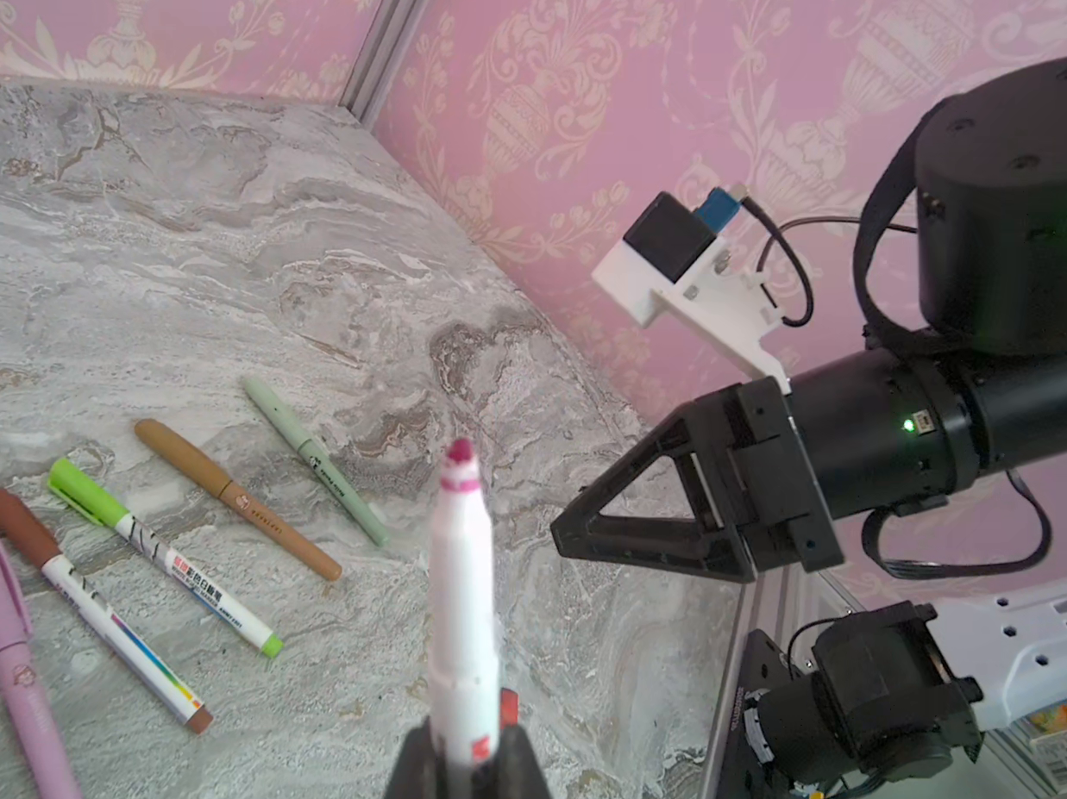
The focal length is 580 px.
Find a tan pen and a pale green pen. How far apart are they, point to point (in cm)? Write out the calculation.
Tan pen: at (168, 445), depth ≈ 32.6 cm
Pale green pen: at (272, 405), depth ≈ 38.2 cm
Difference in the image plane ≈ 4.5 cm
Depth difference = 38.2 − 32.6 = 5.6 cm
Distance = √(difference in the image plane² + depth difference²) = √(4.5² + 5.6²) = 7.2 cm
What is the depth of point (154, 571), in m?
0.29
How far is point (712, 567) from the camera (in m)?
0.22
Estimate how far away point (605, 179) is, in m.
0.69
